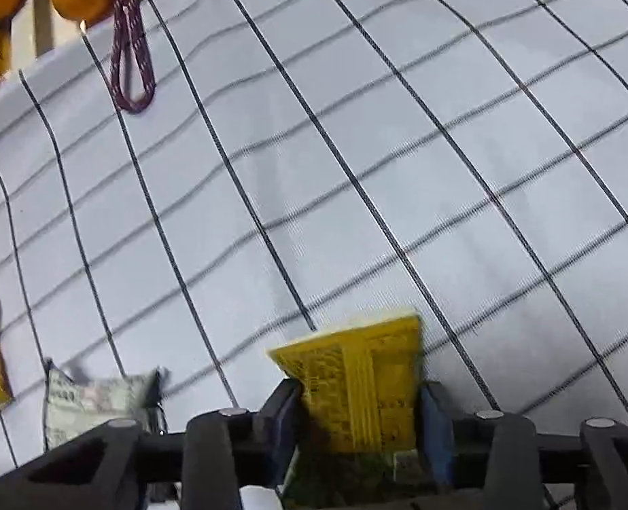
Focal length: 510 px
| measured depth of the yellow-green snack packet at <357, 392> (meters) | 0.131 |
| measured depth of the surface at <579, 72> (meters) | 0.185 |
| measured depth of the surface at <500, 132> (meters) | 0.186 |
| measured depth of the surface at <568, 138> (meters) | 0.178 |
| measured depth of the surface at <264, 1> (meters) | 0.236 |
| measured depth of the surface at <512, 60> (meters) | 0.194 |
